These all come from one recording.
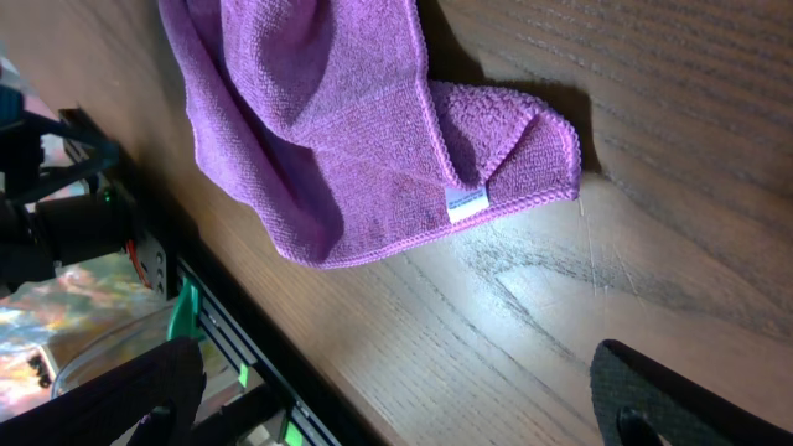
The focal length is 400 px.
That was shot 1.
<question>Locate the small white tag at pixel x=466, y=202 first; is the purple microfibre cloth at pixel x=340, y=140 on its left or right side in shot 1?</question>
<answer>left</answer>
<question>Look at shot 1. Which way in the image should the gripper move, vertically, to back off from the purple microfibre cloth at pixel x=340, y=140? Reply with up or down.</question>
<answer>down</answer>
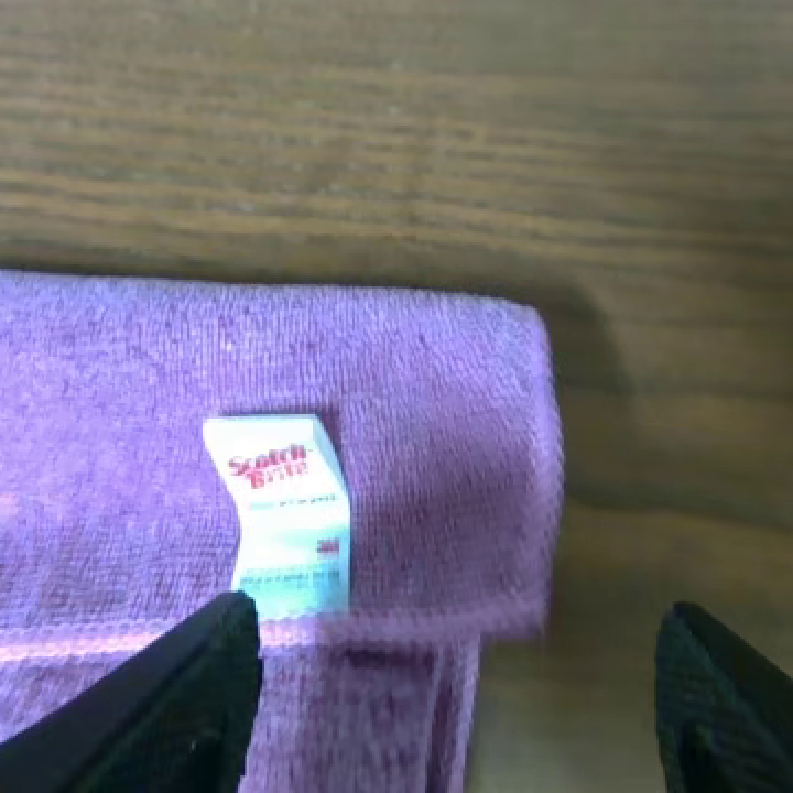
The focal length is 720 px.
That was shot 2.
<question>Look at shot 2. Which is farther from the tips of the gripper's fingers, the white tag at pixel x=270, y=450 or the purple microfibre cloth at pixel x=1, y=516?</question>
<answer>purple microfibre cloth</answer>
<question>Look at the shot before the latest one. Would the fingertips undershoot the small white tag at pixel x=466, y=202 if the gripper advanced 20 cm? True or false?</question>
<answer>False.</answer>
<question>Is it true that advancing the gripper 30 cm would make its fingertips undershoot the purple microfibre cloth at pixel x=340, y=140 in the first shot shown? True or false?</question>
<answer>False.</answer>
